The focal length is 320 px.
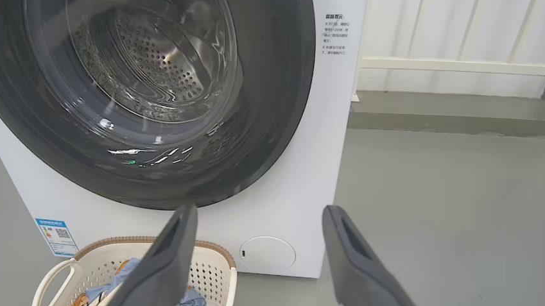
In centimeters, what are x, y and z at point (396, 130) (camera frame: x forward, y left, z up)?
(121.3, -45.3, 8.2)

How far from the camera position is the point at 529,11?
1.064m

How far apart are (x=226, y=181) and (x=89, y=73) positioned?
0.268 m

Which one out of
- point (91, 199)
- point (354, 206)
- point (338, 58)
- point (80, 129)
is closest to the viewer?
point (338, 58)

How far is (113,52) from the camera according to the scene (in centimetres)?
45.6

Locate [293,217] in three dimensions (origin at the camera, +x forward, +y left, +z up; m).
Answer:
(0.533, -0.033, -0.109)

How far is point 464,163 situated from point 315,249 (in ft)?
2.273

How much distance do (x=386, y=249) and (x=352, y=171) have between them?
0.311 m

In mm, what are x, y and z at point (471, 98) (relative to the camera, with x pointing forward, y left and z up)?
(1324, -791, 217)

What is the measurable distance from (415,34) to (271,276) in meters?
0.988

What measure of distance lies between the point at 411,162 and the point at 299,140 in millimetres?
682

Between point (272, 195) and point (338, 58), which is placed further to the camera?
point (272, 195)

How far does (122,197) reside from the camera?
0.492m

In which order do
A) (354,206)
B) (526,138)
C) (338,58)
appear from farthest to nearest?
1. (526,138)
2. (354,206)
3. (338,58)

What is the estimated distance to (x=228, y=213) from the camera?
0.541m

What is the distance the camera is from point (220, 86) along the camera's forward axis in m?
0.447

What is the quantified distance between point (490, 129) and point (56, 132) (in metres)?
1.339

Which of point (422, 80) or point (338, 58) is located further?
point (422, 80)

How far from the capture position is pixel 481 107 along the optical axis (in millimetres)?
1250

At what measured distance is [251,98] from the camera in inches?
15.81

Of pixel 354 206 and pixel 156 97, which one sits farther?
pixel 354 206

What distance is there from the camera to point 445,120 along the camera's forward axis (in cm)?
120.1

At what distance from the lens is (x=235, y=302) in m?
0.578
